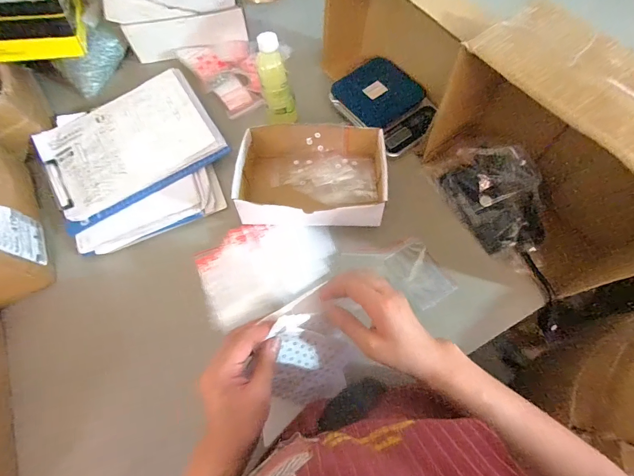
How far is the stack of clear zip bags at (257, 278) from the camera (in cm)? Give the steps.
Edge pixels: (204, 293), (331, 238)
Actual span ≈ 22.1 cm
Apparent span = √((331 − 204)² + (293 − 238)²) = 138 px
Focal length ≈ 330 px
Distance from the camera = focal length × actual span / apparent span = 330 × 22.1 / 138 = 52.8 cm
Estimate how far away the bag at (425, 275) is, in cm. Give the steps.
Edge pixels: (393, 248), (437, 303)
Actual span ≈ 11.2 cm
Apparent span = √((437 − 393)² + (303 − 248)²) = 70 px
Distance from the camera = focal length × actual span / apparent span = 330 × 11.2 / 70 = 52.8 cm
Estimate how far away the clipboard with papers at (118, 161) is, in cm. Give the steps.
Edge pixels: (51, 187), (205, 109)
Actual span ≈ 31.3 cm
Apparent span = √((205 − 51)² + (187 − 109)²) = 173 px
Distance from the camera = focal length × actual span / apparent span = 330 × 31.3 / 173 = 59.7 cm
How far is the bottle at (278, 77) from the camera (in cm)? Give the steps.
Edge pixels: (261, 33), (286, 123)
Actual span ≈ 16.4 cm
Apparent span = √((286 − 261)² + (123 − 33)²) = 93 px
Distance from the camera = focal length × actual span / apparent span = 330 × 16.4 / 93 = 58.2 cm
